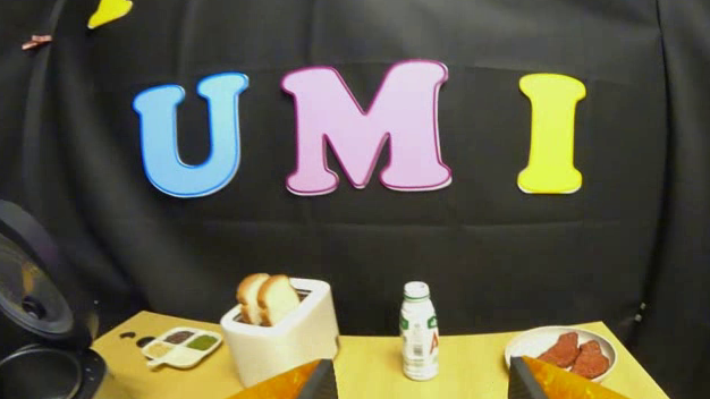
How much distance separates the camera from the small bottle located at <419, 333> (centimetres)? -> 53.3cm
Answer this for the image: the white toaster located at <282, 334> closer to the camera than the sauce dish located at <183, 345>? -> Yes
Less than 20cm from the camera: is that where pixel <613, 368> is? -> No
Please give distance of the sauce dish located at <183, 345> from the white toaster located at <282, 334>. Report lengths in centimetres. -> 33.8cm
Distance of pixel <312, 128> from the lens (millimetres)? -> 796mm
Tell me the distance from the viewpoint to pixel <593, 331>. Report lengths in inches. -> 23.4in
